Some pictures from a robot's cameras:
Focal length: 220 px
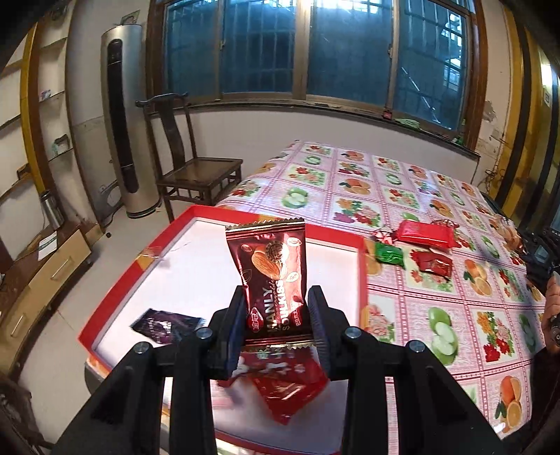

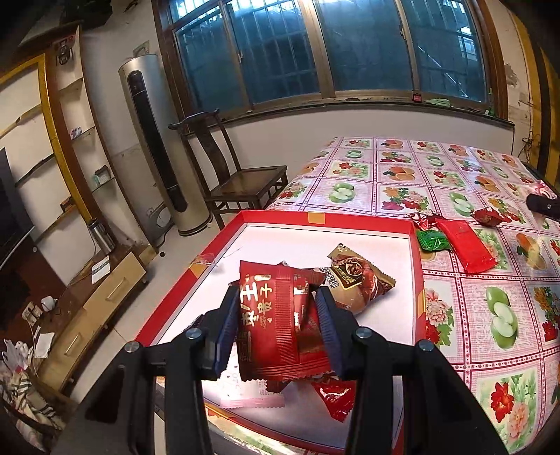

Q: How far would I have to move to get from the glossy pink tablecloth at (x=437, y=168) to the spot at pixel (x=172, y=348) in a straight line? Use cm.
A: 61.9
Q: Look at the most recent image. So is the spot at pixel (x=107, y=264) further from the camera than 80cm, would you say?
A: yep
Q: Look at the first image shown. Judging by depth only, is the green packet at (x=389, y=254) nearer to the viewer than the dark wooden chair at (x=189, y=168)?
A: yep
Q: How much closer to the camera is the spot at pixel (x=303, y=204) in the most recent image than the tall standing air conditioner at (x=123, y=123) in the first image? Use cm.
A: 75.9
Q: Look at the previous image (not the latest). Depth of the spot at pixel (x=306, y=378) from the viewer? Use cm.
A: 13.9
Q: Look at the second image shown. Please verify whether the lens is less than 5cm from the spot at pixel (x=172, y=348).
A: nope
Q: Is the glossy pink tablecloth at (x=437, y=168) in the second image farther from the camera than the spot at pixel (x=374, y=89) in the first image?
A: nope
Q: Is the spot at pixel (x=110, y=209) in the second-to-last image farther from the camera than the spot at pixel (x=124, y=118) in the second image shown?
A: yep
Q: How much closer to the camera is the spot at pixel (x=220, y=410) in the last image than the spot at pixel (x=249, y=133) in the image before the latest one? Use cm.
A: 130.2
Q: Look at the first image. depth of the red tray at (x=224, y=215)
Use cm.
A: 32.0
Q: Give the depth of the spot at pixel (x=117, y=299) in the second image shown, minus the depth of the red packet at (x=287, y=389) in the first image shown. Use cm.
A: 104.1
